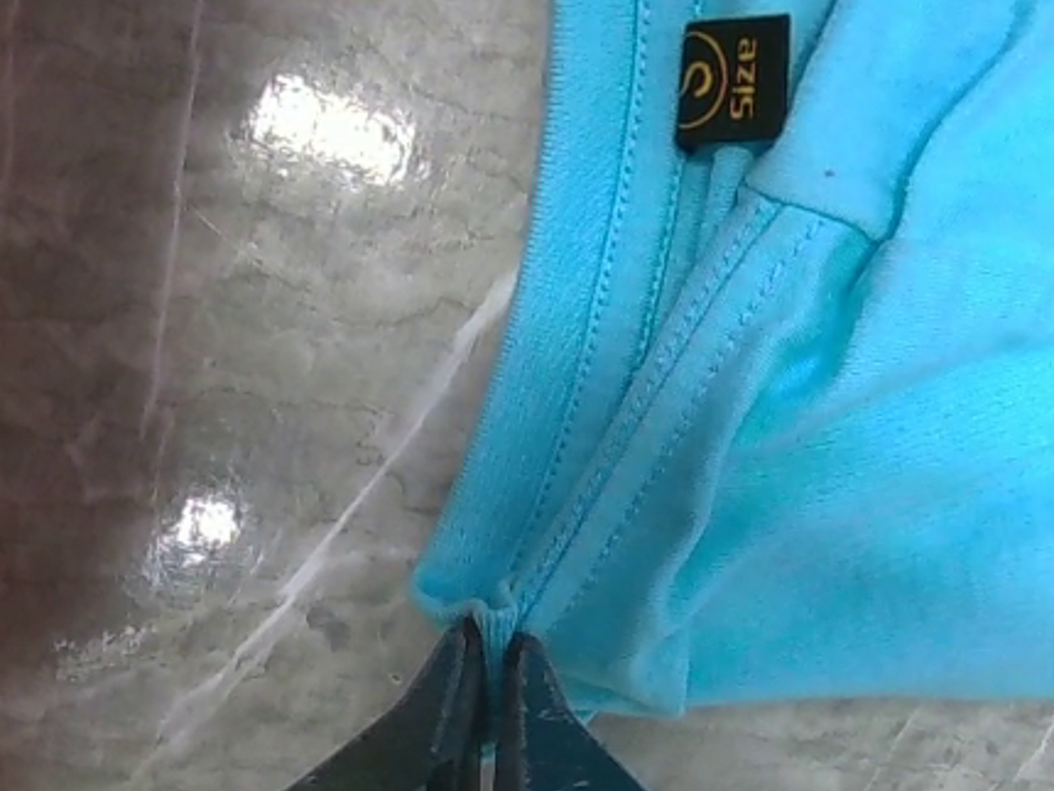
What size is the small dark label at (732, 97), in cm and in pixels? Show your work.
Actual size ≈ 1.7 cm
Edge pixels: (732, 20), (732, 140)
Apparent size = 140 - 20 = 120 px
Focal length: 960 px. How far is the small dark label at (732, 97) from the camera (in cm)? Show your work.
Depth = focal length × actual size / apparent size = 960 × 1.7 / 120 = 13.6 cm
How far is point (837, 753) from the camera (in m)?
0.177
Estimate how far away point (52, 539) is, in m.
0.143
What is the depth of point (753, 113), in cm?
14.3
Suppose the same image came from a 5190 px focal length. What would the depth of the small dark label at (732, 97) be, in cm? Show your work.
Depth = focal length × actual size / apparent size = 5190 × 1.7 / 120 = 73.5 cm
